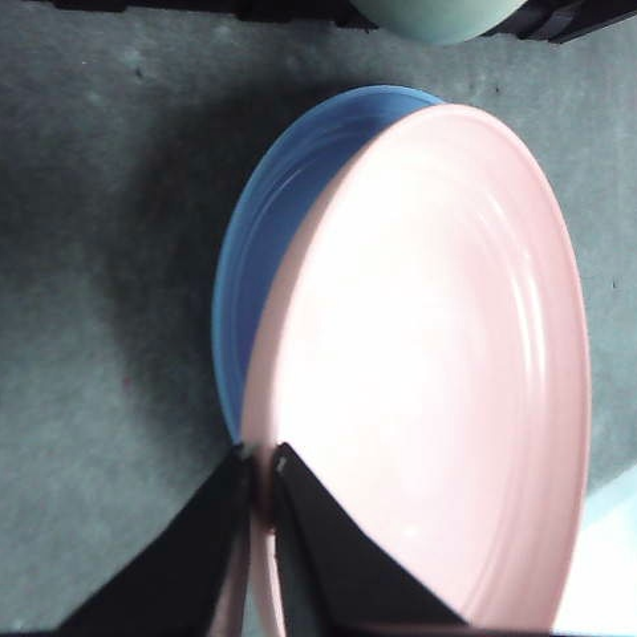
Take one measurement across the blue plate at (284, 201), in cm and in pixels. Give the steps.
Real size ≈ 12.5 cm
Edge pixels: (214, 359), (378, 85)
Size in the image = sqrt((378 - 214)^2 + (359 - 85)^2) = 319 px
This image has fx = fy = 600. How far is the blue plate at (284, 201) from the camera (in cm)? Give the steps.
Distance from the camera = focal length * real size / size in the image = 600 * 12.5 / 319 = 23.5 cm
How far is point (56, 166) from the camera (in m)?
0.201
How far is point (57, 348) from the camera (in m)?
0.201
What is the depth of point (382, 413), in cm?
18.4
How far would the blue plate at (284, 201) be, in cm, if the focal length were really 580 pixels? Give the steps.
Distance from the camera = focal length * real size / size in the image = 580 * 12.5 / 319 = 22.7 cm
